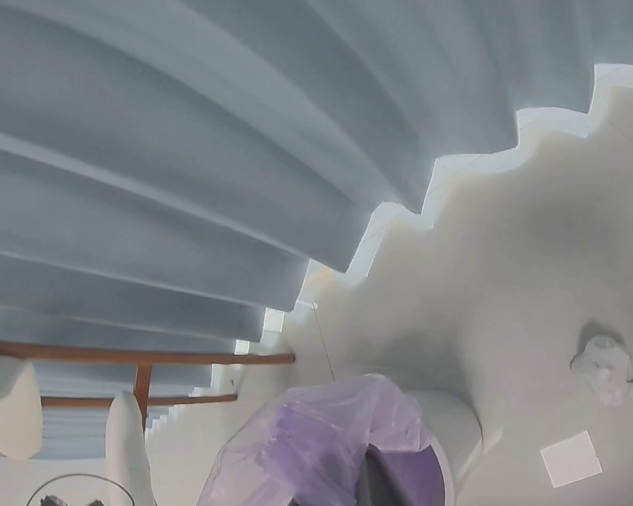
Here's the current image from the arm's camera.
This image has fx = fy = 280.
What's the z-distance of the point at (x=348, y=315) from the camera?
Around 63.1 cm.
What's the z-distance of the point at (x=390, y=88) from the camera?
Around 39.9 cm.
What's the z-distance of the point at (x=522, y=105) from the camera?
Around 38.6 cm.
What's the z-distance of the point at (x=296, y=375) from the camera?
Around 69.2 cm.
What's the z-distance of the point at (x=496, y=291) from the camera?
Around 41.9 cm.
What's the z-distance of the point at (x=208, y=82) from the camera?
Around 34.9 cm.
